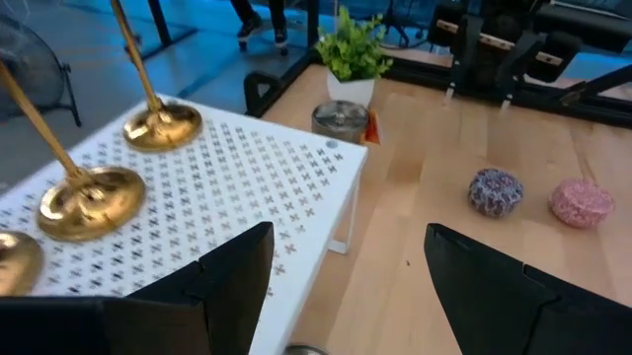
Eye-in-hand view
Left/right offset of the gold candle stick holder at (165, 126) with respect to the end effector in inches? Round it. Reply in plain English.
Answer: Just about 6 inches left.
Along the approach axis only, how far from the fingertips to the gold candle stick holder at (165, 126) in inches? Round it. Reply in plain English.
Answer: I'd say 7 inches.
